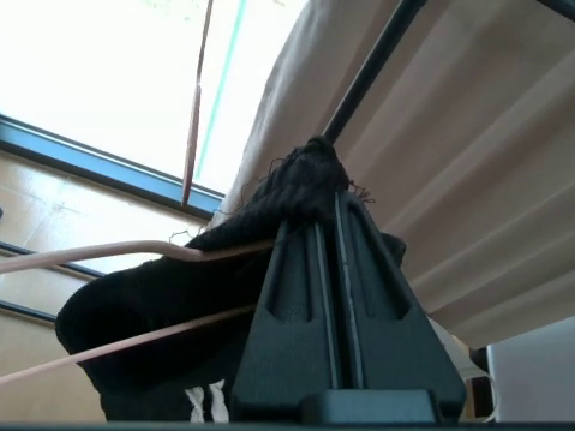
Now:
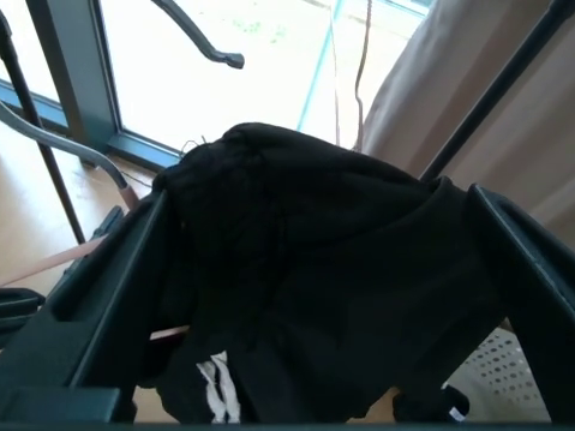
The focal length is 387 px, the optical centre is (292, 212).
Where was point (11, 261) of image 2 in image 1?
out of view
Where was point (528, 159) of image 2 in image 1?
[415, 142]
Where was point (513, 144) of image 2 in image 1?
[400, 128]
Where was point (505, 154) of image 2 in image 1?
[394, 137]
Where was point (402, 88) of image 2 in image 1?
[290, 71]
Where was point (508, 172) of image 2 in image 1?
[398, 155]
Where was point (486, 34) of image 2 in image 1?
[365, 17]
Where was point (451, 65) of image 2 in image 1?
[335, 48]
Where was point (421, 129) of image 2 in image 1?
[314, 113]
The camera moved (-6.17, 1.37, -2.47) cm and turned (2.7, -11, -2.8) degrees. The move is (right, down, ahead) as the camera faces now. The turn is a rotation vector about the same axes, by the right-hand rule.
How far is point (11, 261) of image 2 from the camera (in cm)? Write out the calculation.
Same point in image 1: out of view, so can't triangulate
Depth by eye ≈ 113.7 cm
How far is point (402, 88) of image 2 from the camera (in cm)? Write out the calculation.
Same point in image 1: (290, 71)
Lens distortion: small
With the camera's turn undone = (290, 71) rotated by (-2.7, 11, 2.8) degrees = (371, 91)
Disparity in x = 371 − 402 = -31 px
Pixels from centre = 371 − 292 = 79 px
Depth = (focal length × move right − pixels from centre × move ahead) / disparity = (387 × (-6.17) − 79 × (-2.47)) / (-31) = (-2387.79 − (-195.13)) / (-31) = -2192.66 / (-31) = 70.7 cm
